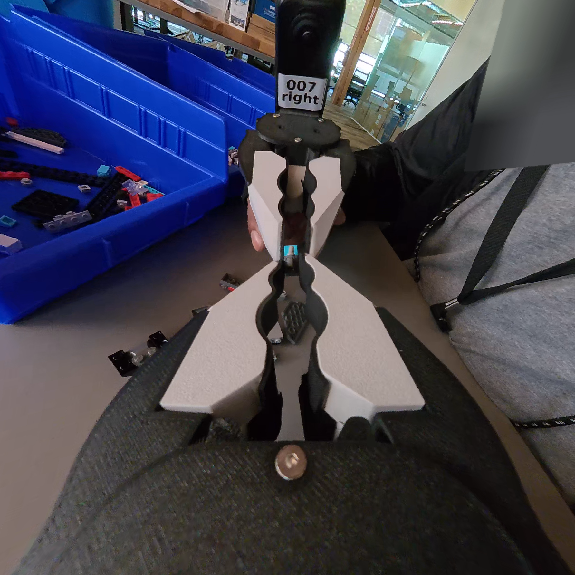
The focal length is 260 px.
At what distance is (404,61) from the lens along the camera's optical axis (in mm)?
4721

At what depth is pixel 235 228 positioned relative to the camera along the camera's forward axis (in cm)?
30.4

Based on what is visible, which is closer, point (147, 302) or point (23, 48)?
point (147, 302)

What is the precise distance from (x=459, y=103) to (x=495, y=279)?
237 mm

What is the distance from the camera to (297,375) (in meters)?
0.199

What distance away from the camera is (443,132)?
0.333 meters

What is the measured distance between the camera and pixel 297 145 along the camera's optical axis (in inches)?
8.25

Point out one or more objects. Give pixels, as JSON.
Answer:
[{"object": "blue bin", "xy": [115, 212]}]

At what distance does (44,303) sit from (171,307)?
7.6cm

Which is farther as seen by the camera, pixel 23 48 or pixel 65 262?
pixel 23 48

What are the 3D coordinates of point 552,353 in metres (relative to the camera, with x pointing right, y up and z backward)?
(0.200, -0.050, -0.195)

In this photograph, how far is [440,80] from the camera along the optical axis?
3960 millimetres

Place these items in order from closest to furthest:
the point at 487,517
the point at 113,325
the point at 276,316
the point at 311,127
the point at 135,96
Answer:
the point at 487,517 → the point at 276,316 → the point at 113,325 → the point at 311,127 → the point at 135,96

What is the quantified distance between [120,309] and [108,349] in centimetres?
3.3

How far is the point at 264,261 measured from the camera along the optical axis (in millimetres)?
282

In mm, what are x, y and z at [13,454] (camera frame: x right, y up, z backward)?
(-128, -77, -122)

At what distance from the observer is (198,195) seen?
23.2 centimetres

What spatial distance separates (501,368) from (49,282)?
1.143 feet
